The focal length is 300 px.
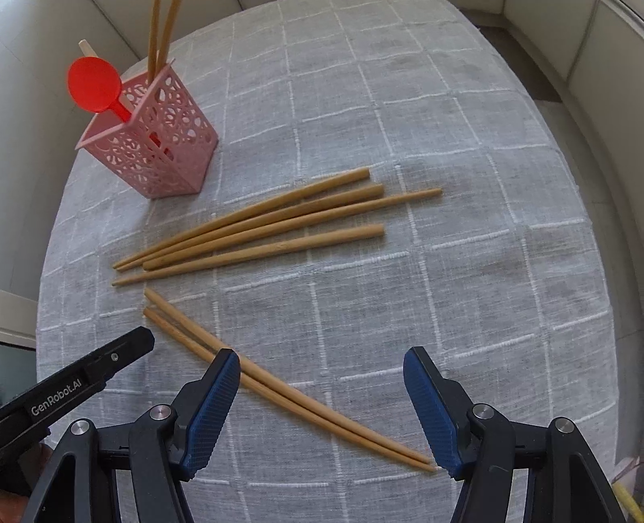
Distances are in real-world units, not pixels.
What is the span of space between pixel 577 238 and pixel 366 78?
8.76 inches

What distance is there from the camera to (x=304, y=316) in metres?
0.18

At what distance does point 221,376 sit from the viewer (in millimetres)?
77

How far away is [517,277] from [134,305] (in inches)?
11.24

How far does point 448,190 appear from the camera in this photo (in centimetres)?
18.5

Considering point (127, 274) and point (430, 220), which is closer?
point (430, 220)

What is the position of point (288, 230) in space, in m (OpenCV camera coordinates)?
(-0.023, -0.027, 0.201)

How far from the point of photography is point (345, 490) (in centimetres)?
15.0

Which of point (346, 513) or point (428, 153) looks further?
point (428, 153)

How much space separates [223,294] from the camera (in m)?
0.20

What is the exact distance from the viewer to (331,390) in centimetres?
17.0

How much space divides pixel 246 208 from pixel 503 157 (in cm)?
19.4

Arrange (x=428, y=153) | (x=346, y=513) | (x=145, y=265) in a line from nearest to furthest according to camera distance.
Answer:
(x=346, y=513) → (x=428, y=153) → (x=145, y=265)

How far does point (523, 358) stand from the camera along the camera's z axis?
14.8 centimetres

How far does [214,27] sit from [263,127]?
0.29 metres

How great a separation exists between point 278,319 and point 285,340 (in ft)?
0.05

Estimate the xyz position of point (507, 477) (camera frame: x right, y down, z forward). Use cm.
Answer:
(3.6, 4.0, 4.0)

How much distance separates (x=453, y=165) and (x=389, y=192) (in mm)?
53

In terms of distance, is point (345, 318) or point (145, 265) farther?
point (145, 265)

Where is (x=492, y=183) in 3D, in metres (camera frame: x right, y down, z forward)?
(0.118, -0.061, 0.179)

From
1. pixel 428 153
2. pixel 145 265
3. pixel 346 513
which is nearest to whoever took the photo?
pixel 346 513

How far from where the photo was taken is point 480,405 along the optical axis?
0.06 metres

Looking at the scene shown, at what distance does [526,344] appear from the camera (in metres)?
0.15
